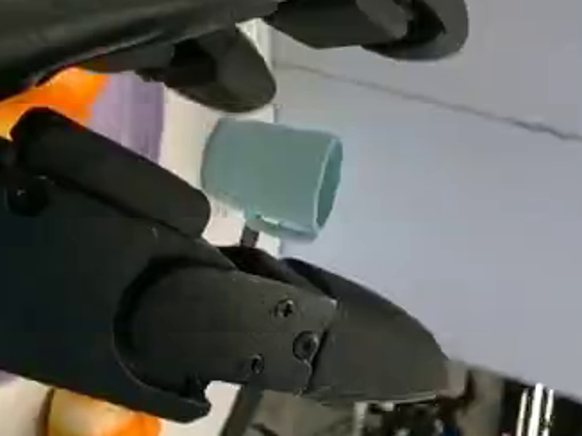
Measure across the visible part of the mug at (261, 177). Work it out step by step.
True size: about 10.5 cm
Edge pixels: (203, 167), (337, 190)
Apparent size = sqrt((337 - 203)^2 + (190 - 167)^2) = 136 px
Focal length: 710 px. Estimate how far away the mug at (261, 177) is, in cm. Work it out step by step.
Depth = focal length * true size / apparent size = 710 * 10.5 / 136 = 54.8 cm
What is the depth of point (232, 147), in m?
0.528
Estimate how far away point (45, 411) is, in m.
0.400
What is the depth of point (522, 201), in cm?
61.6
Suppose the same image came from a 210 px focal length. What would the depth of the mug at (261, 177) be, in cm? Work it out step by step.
Depth = focal length * true size / apparent size = 210 * 10.5 / 136 = 16.2 cm
